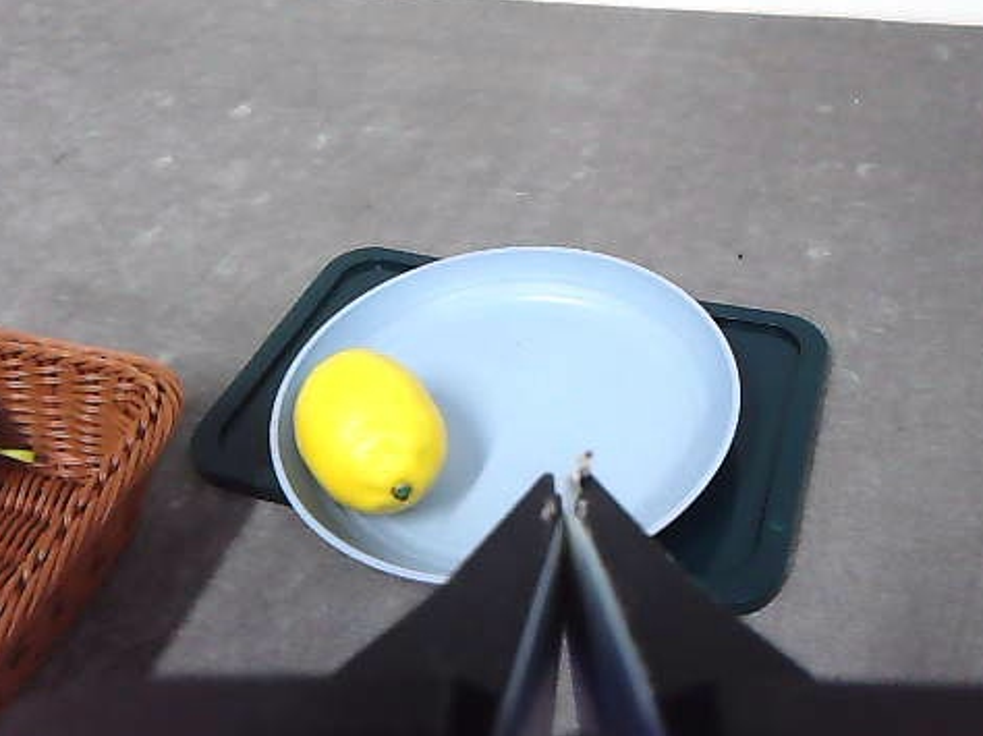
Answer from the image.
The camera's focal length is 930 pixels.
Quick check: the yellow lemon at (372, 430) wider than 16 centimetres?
Nope
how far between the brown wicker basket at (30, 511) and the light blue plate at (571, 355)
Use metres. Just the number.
0.244
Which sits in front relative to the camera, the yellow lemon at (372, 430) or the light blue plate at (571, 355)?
yellow lemon
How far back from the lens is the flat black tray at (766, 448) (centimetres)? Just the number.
40.0
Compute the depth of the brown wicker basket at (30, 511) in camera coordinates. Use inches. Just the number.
15.8
